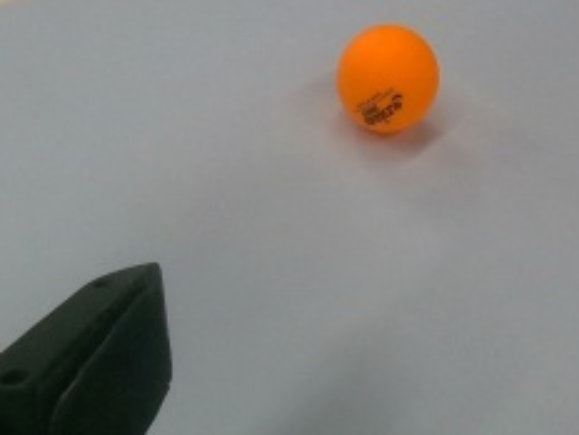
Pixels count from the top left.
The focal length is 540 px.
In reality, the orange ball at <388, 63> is 4 cm wide.
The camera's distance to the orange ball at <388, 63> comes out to 19 cm.
